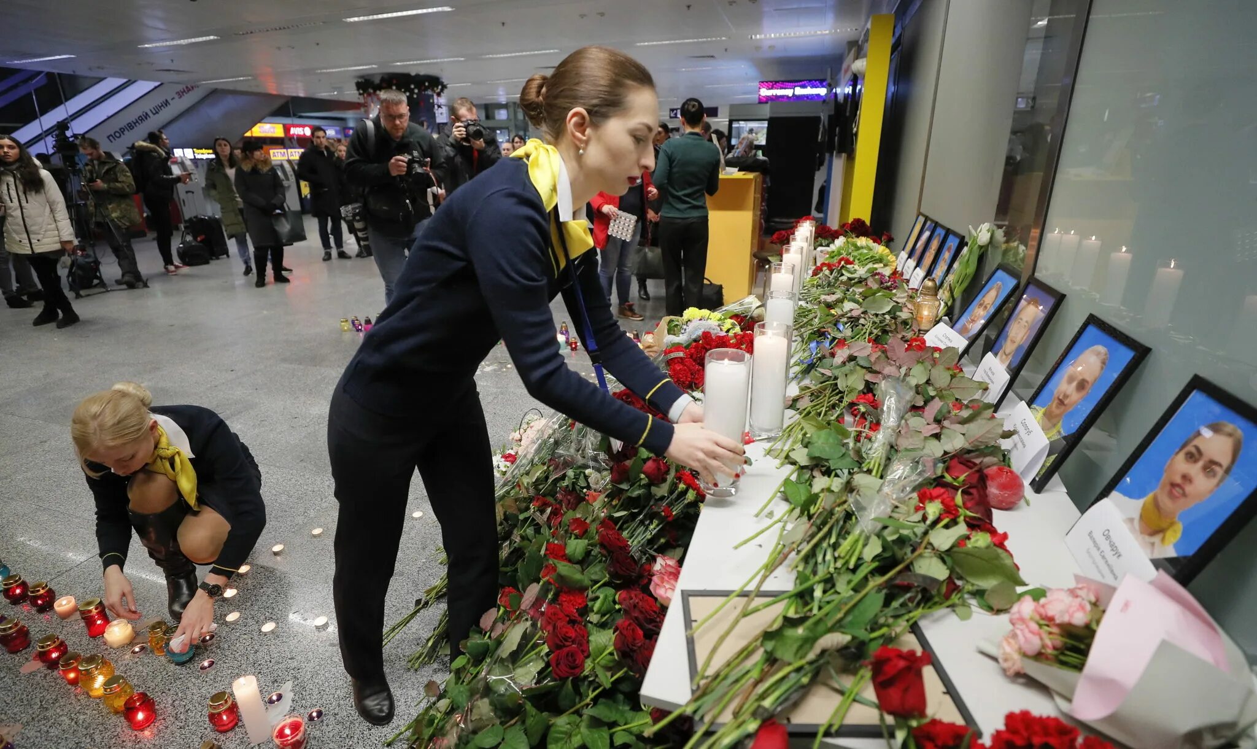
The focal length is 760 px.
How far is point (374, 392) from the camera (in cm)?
146.3
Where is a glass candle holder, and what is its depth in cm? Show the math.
Position in the image: (725, 405)
Opposite edges: (723, 496), (728, 349)
Size in the image = sqrt((728 - 723)^2 + (496 - 349)^2) = 147 px
Actual size: about 26.8 cm
Depth = focal length * actual size / size in the image = 760 * 26.8 / 147 = 138.6 cm
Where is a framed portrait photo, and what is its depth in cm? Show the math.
Position in the image: (1081, 388)
Opposite edges: (1031, 485), (1115, 328)
Size in the image = sqrt((1115 - 1031)^2 + (485 - 328)^2) = 178 px
Actual size: about 32.9 cm
Depth = focal length * actual size / size in the image = 760 * 32.9 / 178 = 140.5 cm
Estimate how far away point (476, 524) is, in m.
1.743
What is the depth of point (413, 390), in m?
1.473
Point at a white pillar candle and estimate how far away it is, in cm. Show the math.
Position in the image: (769, 379)
Opposite edges: (765, 436), (773, 322)
Size in the image = sqrt((773 - 765)^2 + (436 - 322)^2) = 114 px
Actual size: about 23.3 cm
Depth = focal length * actual size / size in the image = 760 * 23.3 / 114 = 155.3 cm
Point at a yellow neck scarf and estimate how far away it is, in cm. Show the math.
Position in the image: (550, 199)
Opposite edges: (532, 140), (574, 258)
Size in the image = sqrt((574 - 532)^2 + (258 - 140)^2) = 125 px
Actual size: about 21.1 cm
Depth = focal length * actual size / size in the image = 760 * 21.1 / 125 = 128.3 cm
